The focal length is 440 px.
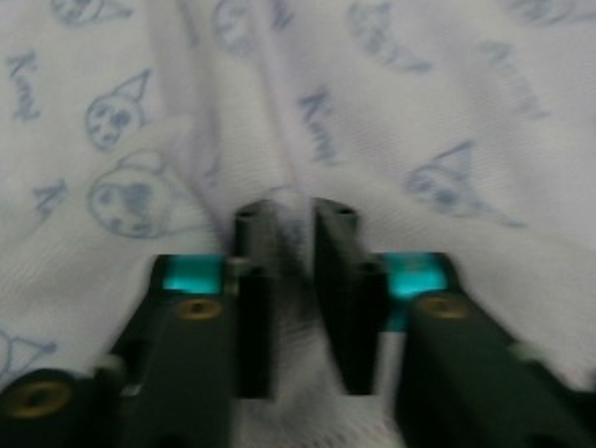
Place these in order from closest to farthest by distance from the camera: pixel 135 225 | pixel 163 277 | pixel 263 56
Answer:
pixel 163 277
pixel 135 225
pixel 263 56

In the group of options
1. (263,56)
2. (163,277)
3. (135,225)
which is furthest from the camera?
(263,56)

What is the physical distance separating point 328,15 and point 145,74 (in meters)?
0.053

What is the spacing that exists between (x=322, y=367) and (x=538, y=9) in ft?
0.414

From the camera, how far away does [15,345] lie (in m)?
0.091

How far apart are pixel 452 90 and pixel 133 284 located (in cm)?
10.4

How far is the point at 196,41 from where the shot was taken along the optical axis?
0.121m

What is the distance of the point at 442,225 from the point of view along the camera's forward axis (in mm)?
99

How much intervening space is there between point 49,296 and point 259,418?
5.3 centimetres

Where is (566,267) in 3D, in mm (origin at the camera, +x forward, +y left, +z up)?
(98, -55, -9)

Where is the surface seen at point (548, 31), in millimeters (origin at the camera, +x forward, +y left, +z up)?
(134, -70, 55)

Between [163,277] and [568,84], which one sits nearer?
[163,277]

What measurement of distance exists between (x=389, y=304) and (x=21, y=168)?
9.9 centimetres

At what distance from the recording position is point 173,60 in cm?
12.1

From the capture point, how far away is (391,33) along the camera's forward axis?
0.400ft

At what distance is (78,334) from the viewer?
9.2 cm

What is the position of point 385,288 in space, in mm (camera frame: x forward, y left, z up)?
(78, -15, -11)

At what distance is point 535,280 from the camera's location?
0.097m

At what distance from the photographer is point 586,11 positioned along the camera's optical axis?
14.3cm

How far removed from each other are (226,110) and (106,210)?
38mm

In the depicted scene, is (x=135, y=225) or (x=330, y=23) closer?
(x=135, y=225)

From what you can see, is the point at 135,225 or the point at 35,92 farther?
the point at 35,92

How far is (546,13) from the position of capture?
0.142 m
